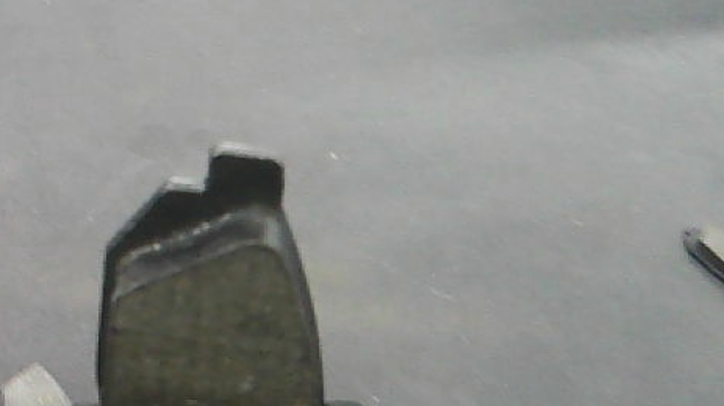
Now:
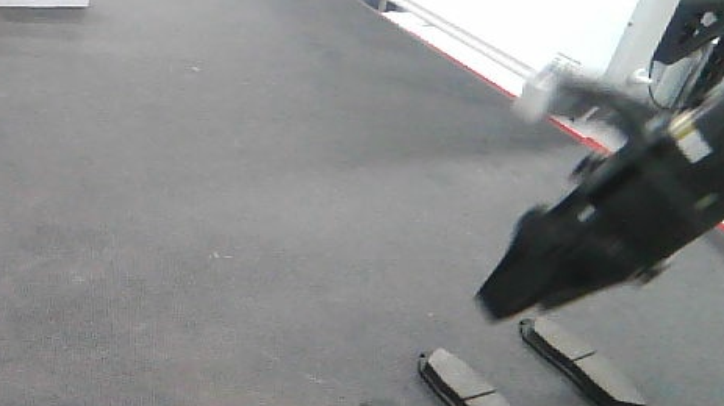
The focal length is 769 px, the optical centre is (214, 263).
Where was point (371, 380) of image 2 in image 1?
[506, 296]
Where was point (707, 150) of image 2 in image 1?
out of view
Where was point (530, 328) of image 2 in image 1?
[698, 240]
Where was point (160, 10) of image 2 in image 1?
out of view
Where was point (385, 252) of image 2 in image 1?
[526, 151]
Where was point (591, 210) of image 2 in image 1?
out of view
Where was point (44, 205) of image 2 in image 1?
[152, 103]
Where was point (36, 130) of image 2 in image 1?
[144, 21]
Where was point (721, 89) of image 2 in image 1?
out of view
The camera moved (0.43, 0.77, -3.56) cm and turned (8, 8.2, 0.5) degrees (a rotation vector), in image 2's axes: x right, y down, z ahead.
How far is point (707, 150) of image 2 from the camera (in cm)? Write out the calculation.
Match in image 1: out of view, so can't triangulate
Depth by eye: about 37.6 cm
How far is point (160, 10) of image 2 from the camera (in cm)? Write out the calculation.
Match in image 1: out of view, so can't triangulate
Depth by eye: about 115.5 cm
